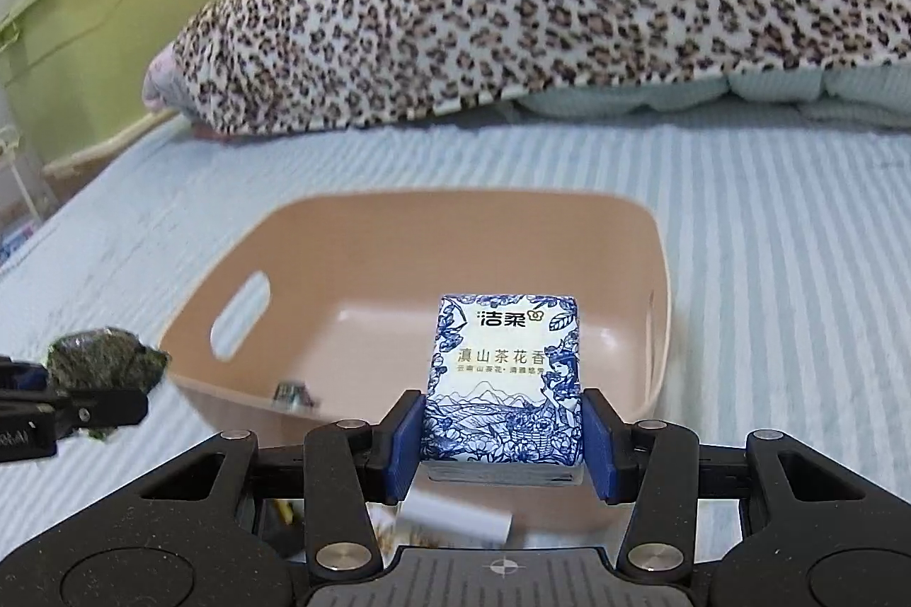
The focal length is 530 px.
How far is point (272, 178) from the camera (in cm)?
72.4
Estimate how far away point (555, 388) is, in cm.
13.3
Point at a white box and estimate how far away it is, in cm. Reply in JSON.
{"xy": [454, 524], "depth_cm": 25.4}
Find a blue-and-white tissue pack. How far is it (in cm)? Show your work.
Position in the image: (503, 372)
Edges: (428, 375), (580, 382)
Span in the image = sqrt((580 - 428)^2 + (382 - 375)^2) = 152 px
True span: about 4.0 cm
Distance = focal length * true span / span in the image = 530 * 4.0 / 152 = 13.9 cm
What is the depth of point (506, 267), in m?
0.404
